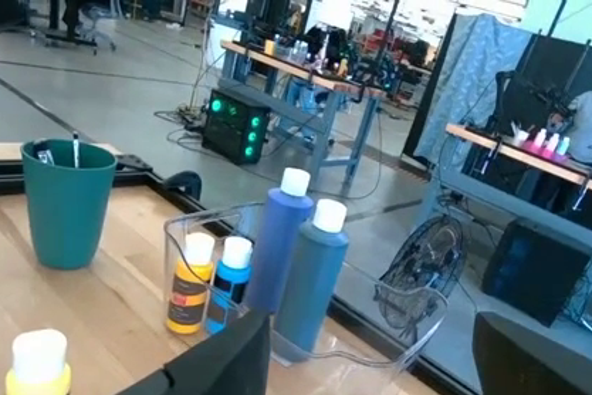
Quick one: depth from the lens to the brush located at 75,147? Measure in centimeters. 50.1 cm
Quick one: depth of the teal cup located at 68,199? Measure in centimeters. 45.6 cm
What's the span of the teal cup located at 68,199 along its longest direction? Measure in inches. 5.5 in
